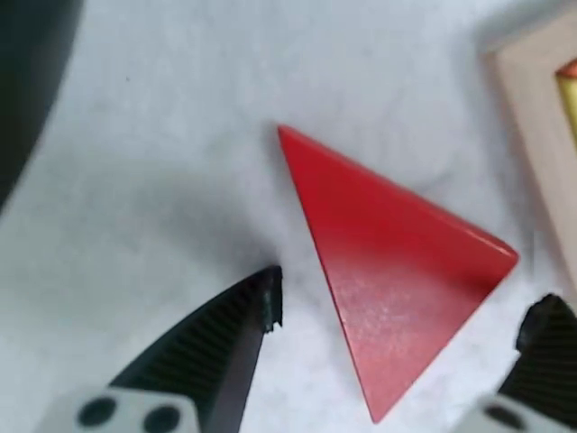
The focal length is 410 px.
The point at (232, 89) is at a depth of 10.2 cm.
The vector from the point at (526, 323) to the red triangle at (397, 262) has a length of 3.5 cm.
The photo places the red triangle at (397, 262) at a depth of 11.6 cm.
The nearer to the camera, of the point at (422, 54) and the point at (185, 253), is the point at (422, 54).
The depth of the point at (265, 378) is 14.0 cm.
